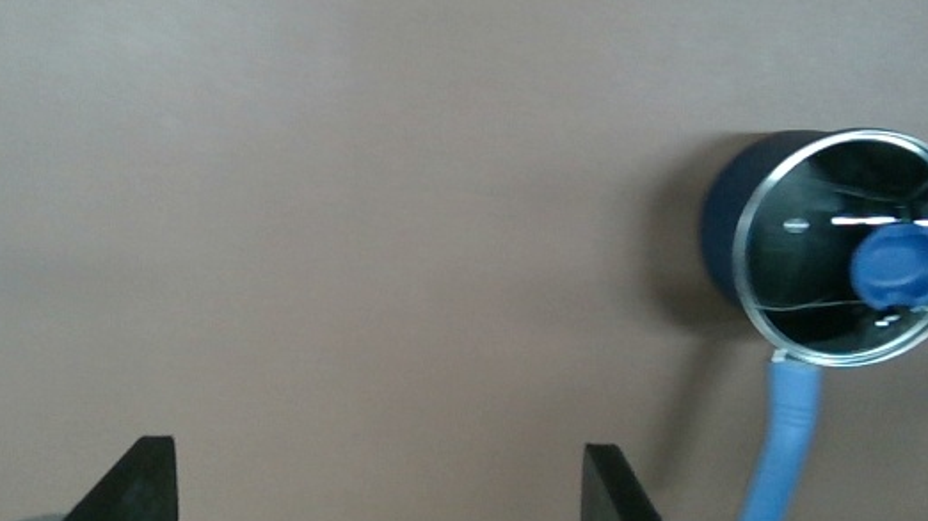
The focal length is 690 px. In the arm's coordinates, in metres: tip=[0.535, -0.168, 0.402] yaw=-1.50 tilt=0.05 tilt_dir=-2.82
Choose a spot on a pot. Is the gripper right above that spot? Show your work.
Pot: at (724, 223)
Spot straight below the gripper: (404, 229)
Gap right in the image: about 0.239 m
Gap up in the image: about 0.007 m
Image right, in the arm's axes = (cos(yaw), sin(yaw)) = (cos(-1.50), sin(-1.50)) = (0.071, -0.997)
Image up, in the arm's axes = (-sin(yaw), cos(yaw)) = (0.997, 0.071)
Move = gap right * image right + gap up * image up = 0.239 * (0.071, -0.997) + 0.007 * (0.997, 0.071) = (0.024, -0.238) m
Goal = tip + move = (0.535, -0.168) + (0.024, -0.238) = (0.559, -0.406) m
Distance to move = sqrt(0.024^2 + (-0.238)^2) = 0.239 m
Lined up (within 0.02 m)? 0.239 >= 0.02, so no
